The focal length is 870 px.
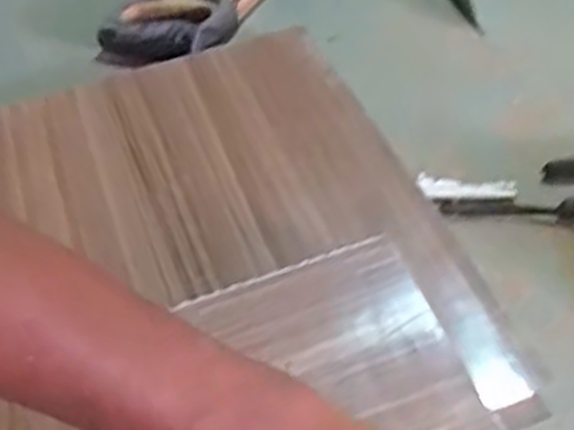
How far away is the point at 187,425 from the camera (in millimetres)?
341

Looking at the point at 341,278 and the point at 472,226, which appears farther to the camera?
the point at 472,226

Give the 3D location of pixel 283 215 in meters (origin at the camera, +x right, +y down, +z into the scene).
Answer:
(-0.003, 0.000, 0.664)

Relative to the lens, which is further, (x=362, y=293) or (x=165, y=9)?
(x=165, y=9)

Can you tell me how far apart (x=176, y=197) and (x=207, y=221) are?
0.128 feet

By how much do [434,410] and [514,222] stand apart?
209 millimetres

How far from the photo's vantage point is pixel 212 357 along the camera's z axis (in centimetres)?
35.1

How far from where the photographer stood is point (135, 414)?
1.107 ft

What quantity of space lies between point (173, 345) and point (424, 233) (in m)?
0.318

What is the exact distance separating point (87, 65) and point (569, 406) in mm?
606

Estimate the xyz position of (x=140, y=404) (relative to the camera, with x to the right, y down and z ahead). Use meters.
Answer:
(-0.057, 0.074, 0.337)

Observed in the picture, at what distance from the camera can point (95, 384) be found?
333 mm

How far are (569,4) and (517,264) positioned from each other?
34.7 cm

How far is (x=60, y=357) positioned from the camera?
328 millimetres

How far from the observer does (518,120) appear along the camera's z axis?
0.728 metres

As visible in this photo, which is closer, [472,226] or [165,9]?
[472,226]

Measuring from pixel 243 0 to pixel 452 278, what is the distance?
1.425ft

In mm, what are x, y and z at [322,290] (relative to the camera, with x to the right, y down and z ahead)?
(23, 48, 548)

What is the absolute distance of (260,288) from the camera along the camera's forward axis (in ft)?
1.820

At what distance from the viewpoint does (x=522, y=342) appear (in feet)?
1.828

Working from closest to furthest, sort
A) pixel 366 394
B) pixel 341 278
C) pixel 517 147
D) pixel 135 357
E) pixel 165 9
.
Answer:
pixel 135 357 < pixel 366 394 < pixel 341 278 < pixel 517 147 < pixel 165 9

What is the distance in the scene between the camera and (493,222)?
0.646 metres

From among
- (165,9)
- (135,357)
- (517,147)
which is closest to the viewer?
(135,357)
